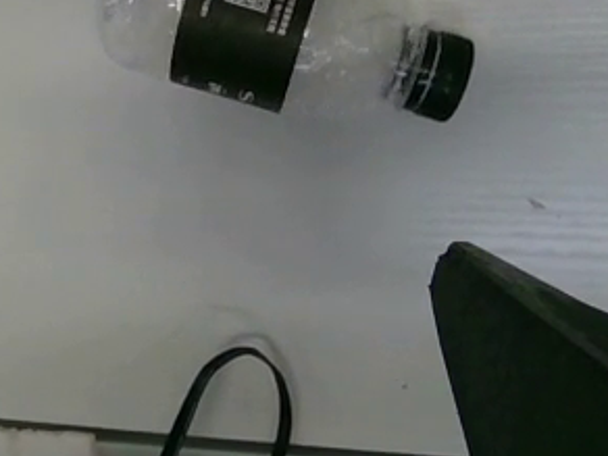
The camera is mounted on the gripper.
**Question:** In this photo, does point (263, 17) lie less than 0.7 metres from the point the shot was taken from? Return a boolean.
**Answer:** True

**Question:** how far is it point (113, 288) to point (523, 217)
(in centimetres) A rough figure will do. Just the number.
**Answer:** 19

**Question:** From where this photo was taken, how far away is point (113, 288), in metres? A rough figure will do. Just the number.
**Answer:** 0.39

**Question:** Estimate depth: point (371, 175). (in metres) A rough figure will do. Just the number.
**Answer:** 0.34

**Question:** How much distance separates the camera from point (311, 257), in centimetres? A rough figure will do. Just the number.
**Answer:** 36

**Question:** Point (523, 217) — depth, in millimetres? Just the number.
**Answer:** 335

